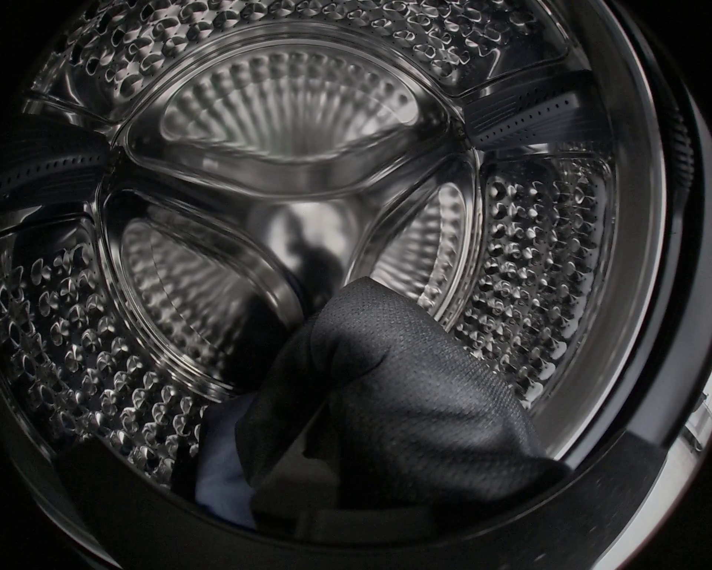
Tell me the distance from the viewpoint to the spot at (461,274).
29 centimeters
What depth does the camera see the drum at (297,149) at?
15 centimeters
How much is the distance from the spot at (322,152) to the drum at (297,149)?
2 centimeters
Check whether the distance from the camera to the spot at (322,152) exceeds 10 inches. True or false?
false
